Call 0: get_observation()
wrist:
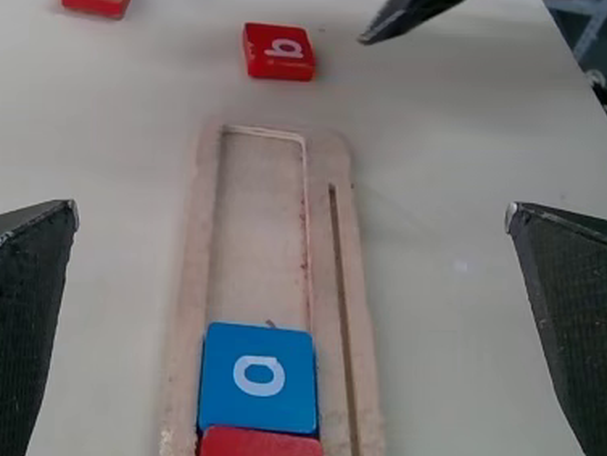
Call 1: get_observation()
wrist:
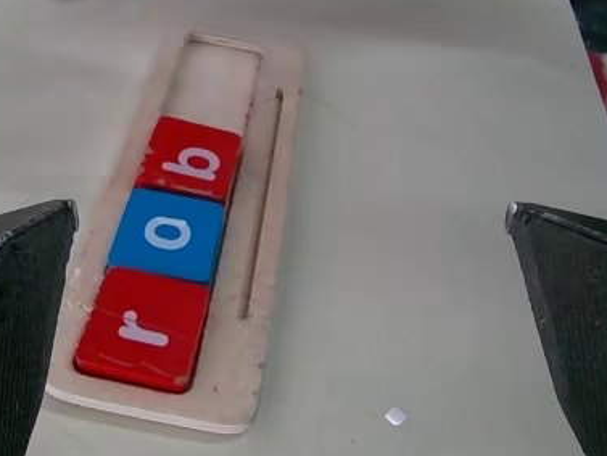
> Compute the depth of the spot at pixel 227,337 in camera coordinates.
Around 7.2 inches.
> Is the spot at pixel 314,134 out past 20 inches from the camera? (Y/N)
N.
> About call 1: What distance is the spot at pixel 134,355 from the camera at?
Around 6.7 inches.
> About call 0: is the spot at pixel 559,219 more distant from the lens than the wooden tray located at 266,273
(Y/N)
N.
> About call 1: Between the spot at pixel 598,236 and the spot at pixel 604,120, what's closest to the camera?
The spot at pixel 598,236.
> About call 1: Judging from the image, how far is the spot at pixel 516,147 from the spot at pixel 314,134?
Around 3.2 inches.
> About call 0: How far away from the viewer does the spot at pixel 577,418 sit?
Around 3.5 inches.
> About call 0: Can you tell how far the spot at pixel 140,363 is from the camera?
Around 7.2 inches.
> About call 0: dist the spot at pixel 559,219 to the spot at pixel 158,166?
Around 6.7 inches.
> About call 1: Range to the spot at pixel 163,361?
Around 6.7 inches.
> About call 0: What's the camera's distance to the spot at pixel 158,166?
Around 9.3 inches.
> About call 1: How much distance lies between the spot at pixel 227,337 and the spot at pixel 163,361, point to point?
Around 0.8 inches.
